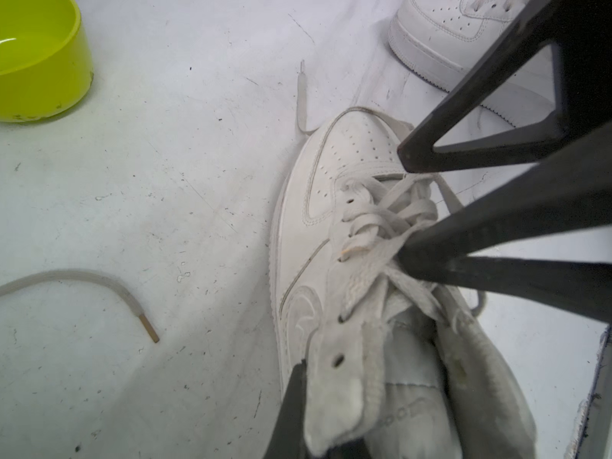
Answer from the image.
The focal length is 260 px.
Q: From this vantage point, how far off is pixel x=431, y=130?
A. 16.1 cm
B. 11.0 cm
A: B
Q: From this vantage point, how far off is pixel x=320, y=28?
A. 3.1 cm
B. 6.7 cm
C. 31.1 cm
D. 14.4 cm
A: C
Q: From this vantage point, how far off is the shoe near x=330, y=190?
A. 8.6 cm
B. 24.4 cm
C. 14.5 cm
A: C
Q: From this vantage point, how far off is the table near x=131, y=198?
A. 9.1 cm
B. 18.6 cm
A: B
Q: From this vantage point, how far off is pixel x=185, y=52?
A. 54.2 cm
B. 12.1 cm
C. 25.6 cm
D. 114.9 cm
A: C
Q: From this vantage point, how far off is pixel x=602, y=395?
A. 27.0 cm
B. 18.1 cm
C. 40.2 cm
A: B
